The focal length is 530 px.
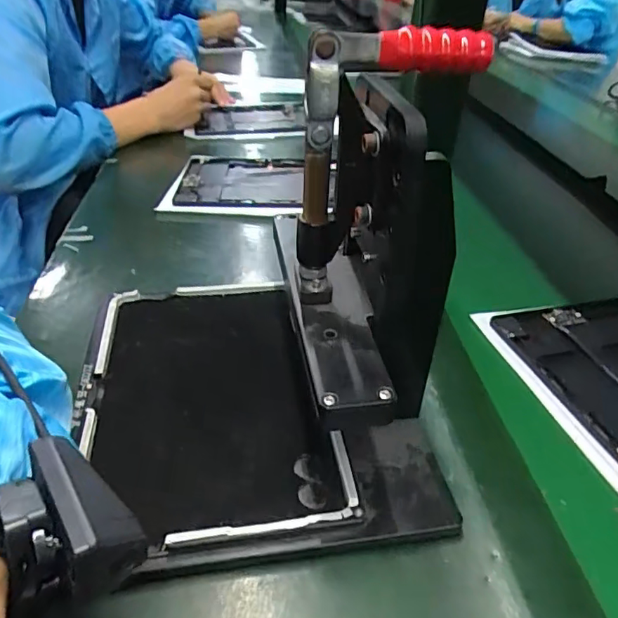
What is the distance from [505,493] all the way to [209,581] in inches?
7.64

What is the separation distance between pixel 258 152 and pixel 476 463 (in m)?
0.661

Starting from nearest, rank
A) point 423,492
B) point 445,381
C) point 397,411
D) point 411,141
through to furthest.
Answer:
point 411,141 < point 423,492 < point 397,411 < point 445,381

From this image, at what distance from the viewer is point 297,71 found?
4.136 ft

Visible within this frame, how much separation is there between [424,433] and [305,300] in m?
0.128

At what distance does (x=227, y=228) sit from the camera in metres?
0.637

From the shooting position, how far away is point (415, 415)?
1.242 feet

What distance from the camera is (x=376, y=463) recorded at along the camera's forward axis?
34.6 cm

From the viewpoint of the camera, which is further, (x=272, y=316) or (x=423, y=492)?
(x=272, y=316)

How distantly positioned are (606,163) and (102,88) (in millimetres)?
1207

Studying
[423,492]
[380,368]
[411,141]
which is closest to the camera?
[411,141]

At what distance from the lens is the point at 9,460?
9.59 inches

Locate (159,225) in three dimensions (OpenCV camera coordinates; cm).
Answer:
(-18.1, -10.0, 64.0)

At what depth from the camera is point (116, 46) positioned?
1.044m

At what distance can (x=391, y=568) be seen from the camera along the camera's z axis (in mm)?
304

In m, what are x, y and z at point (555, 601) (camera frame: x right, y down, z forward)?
(0.134, 0.159, 0.290)

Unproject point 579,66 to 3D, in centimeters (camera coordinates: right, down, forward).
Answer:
(98.5, -88.3, 193.4)

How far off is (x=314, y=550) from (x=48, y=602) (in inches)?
5.46

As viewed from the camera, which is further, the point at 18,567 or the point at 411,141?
the point at 411,141

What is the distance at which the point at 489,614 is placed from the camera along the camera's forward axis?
285mm

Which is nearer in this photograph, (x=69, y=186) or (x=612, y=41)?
(x=69, y=186)

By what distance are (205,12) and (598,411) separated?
1581 millimetres

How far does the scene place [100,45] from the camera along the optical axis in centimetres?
100.7
